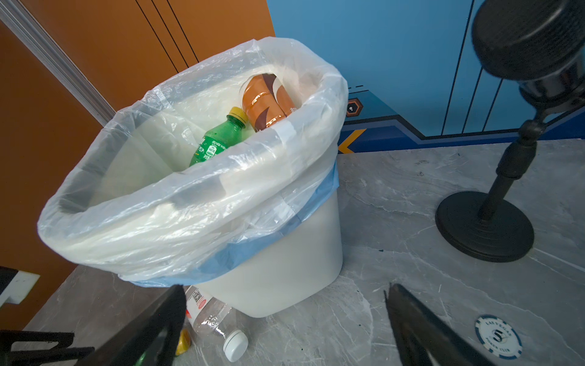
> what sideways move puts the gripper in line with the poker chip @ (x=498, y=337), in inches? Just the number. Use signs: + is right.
10.0
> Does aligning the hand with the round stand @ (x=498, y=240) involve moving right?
Yes.
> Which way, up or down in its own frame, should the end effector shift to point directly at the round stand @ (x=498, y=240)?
down
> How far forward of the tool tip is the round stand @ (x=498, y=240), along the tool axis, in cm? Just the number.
16.1
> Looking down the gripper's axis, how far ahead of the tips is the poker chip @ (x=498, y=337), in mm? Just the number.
73
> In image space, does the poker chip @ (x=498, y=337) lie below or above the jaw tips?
Below.
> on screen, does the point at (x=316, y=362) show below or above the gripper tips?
Below.
